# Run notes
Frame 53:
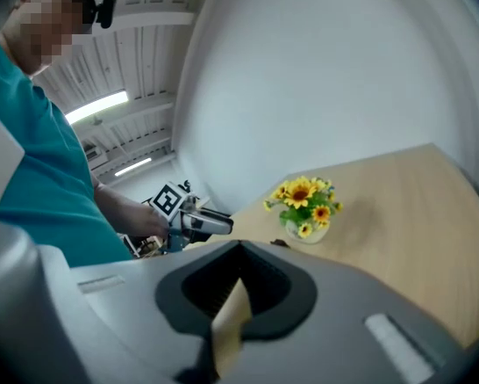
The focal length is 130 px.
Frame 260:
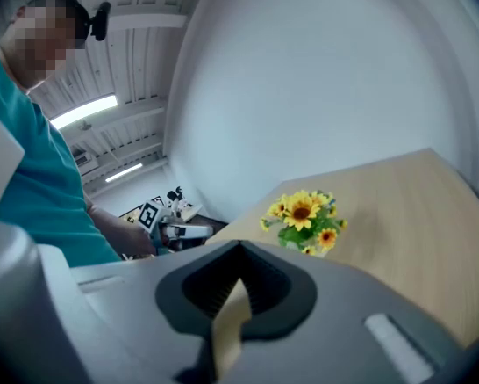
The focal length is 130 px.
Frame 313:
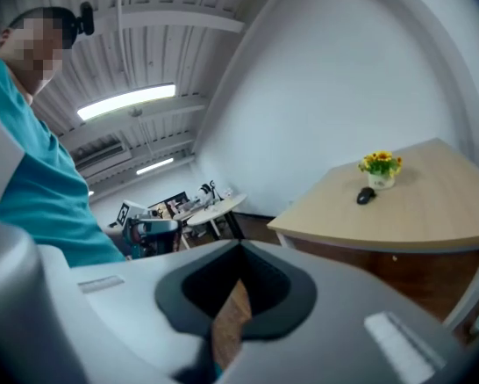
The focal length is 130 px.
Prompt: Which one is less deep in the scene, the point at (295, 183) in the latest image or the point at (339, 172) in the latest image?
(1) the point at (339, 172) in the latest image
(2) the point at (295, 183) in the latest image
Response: 1

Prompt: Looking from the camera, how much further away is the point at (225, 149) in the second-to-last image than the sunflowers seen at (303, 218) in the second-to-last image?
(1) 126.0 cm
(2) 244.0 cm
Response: 1

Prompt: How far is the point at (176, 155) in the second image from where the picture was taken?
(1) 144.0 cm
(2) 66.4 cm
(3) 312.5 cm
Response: 3

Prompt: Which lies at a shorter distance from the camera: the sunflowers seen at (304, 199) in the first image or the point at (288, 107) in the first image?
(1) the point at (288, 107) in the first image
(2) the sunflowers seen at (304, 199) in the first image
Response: 2

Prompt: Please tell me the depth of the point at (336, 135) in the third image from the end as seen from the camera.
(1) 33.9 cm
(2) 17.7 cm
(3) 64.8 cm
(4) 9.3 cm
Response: 3

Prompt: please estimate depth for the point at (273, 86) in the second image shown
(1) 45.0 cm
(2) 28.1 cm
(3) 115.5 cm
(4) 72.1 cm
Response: 4

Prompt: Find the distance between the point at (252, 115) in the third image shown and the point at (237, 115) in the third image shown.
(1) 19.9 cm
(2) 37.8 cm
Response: 2

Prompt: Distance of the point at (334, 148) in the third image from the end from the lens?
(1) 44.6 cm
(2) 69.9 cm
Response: 2

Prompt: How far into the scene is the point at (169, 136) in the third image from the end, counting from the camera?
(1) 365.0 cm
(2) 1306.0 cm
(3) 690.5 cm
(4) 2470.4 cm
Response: 1

